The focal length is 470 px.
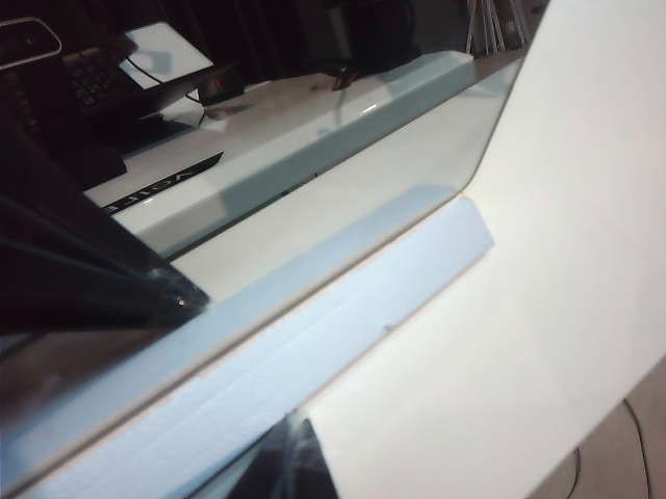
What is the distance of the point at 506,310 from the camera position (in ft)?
0.47

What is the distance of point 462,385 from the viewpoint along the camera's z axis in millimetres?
134

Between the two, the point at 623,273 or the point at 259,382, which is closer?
the point at 259,382

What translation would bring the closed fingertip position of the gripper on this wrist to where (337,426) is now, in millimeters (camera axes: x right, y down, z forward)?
(10, 0, 3)

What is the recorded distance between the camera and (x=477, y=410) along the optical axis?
135 millimetres

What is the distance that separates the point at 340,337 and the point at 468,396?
4.4 centimetres

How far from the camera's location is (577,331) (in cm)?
15.5

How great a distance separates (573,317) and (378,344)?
7.3 centimetres

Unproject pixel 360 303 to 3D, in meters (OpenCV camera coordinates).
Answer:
(0.005, 0.014, 0.124)

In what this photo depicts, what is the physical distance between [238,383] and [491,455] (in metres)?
0.08

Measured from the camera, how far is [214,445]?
104mm

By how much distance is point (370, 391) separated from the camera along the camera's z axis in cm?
12.2

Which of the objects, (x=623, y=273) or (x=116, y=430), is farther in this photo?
(x=623, y=273)

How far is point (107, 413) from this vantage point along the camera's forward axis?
3.96 inches

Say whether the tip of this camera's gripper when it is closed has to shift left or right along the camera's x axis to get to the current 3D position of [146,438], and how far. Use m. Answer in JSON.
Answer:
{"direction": "left", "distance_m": 0.029}

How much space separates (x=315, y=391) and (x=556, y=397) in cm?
8.1

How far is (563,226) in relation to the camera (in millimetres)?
159

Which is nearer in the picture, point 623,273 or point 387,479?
point 387,479

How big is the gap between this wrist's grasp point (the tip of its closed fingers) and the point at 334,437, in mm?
10

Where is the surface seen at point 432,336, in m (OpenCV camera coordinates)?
(0.026, 0.024, 0.132)

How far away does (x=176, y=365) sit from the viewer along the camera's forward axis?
10.9cm

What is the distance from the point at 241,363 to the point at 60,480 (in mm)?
41

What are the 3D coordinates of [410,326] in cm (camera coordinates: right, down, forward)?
(1.9, 2.1, 12.9)

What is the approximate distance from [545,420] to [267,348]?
92 millimetres
